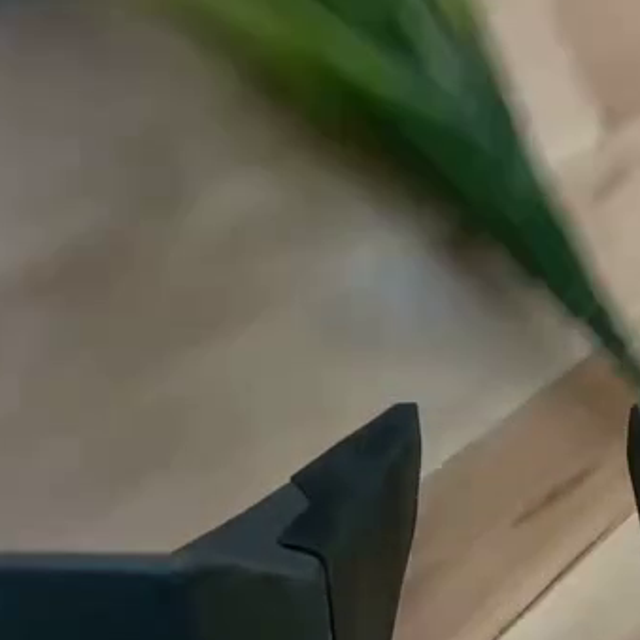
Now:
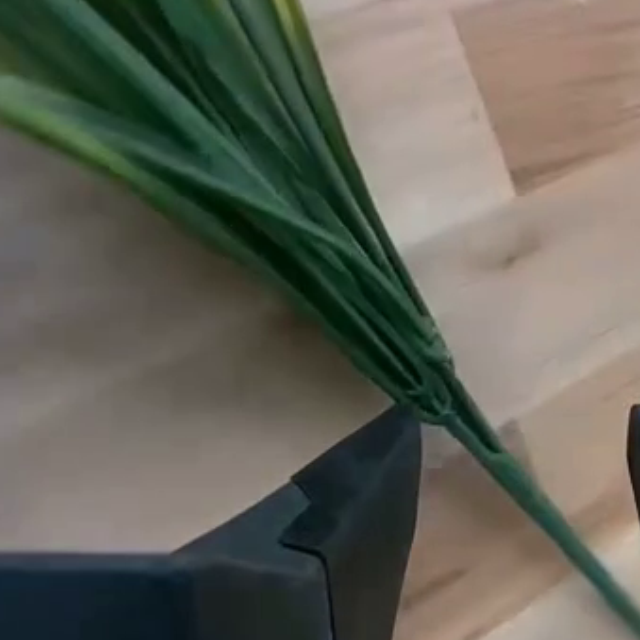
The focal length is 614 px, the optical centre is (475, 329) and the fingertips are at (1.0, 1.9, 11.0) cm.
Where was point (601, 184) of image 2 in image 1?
out of view
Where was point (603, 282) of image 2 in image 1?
out of view
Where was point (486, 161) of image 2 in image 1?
[579, 107]
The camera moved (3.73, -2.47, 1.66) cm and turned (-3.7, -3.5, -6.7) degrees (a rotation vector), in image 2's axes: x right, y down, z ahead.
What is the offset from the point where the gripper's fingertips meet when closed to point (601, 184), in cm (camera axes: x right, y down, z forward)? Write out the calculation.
Same point in image 1: out of view, so can't triangulate
Estimated depth ≈ 13.5 cm
Right of the camera = (x − centre x) × depth ÷ focal length = (601 − 475) × 13.5 ÷ 614 = 2.8 cm
Down from the camera = (y − centre y) × depth ÷ focal length = (184 − 329) × 13.5 ÷ 614 = -3.2 cm
Offset = (right, down, depth) − fingertips = (2.8, -3.2, 13.5) − (1.0, 1.9, 11.0) = (1.8, -5.1, 2.5) cm
If I closed now, would that point be between the fingertips? no
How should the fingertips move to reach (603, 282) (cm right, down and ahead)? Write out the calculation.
Same point in image 1: out of view, so can't triangulate
Estimated depth ≈ 13.9 cm
Right of the camera = (x − centre x) × depth ÷ focal length = (603 − 475) × 13.9 ÷ 614 = 2.9 cm
Down from the camera = (y − centre y) × depth ÷ focal length = (282 − 329) × 13.9 ÷ 614 = -1.1 cm
Offset = (right, down, depth) − fingertips = (2.9, -1.1, 13.9) − (1.0, 1.9, 11.0) = (1.9, -3.0, 2.9) cm
If I closed now, would that point be between the fingertips? no
